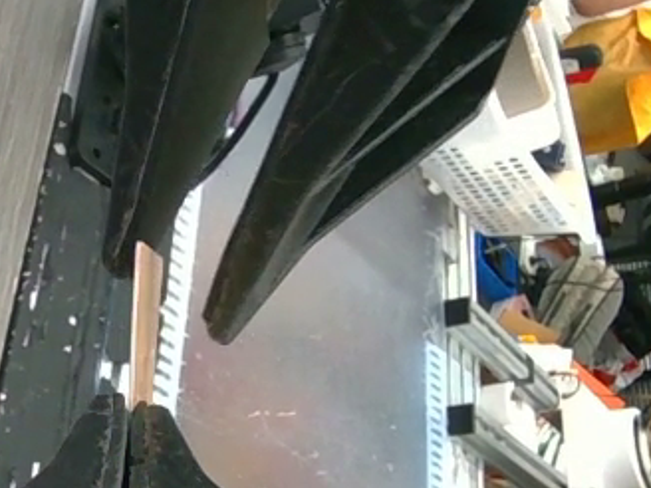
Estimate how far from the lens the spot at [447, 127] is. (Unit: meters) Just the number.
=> 0.188
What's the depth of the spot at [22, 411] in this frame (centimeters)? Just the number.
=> 40.9
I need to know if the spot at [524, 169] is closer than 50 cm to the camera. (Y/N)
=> N
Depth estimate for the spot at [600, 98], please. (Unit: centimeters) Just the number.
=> 109.9
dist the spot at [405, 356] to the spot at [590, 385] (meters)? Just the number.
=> 0.377
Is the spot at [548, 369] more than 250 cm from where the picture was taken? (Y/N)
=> N
